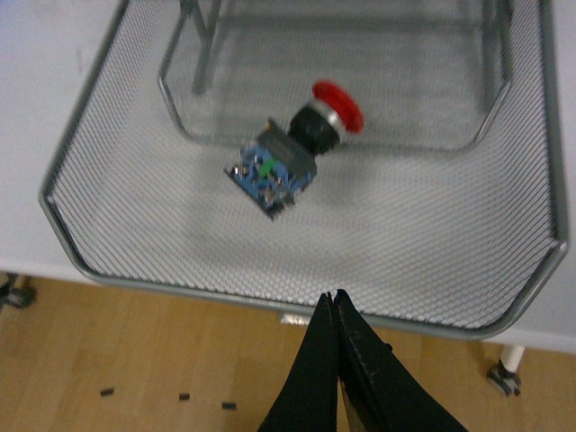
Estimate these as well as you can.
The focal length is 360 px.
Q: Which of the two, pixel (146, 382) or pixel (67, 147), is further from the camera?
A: pixel (146, 382)
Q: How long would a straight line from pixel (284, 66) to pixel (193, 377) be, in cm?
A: around 82.3 centimeters
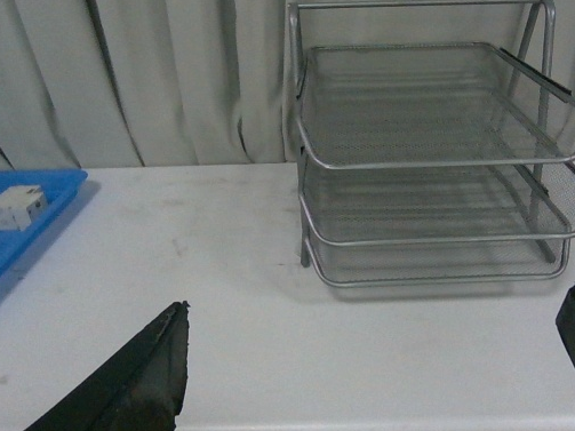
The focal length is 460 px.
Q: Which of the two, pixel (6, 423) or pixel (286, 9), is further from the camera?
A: pixel (286, 9)
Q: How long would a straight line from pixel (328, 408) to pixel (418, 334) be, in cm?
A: around 11.7 centimeters
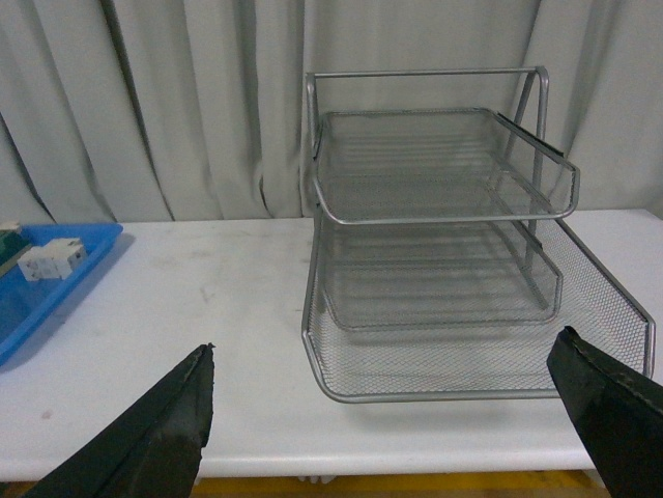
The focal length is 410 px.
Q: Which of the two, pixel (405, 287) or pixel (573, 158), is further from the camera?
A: pixel (573, 158)
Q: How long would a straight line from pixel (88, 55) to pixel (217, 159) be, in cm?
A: around 22.0 centimeters
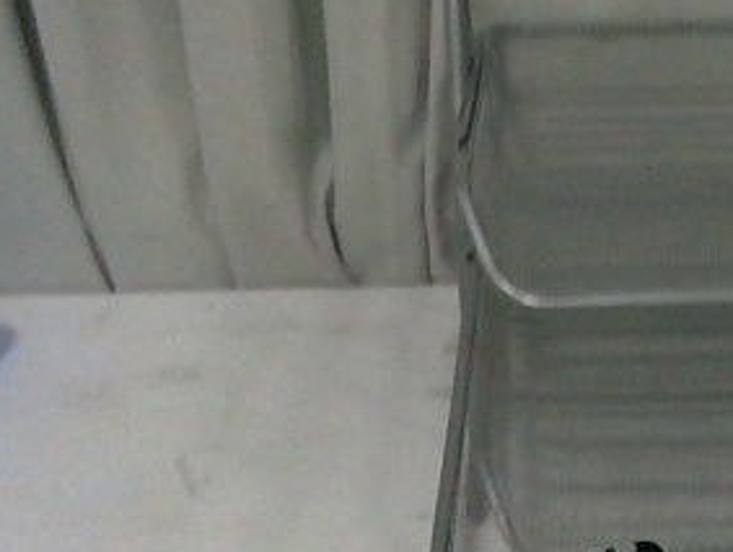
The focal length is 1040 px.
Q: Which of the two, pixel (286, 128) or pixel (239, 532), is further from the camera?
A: pixel (286, 128)
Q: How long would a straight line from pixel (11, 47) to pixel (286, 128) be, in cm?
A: around 17.5 centimeters
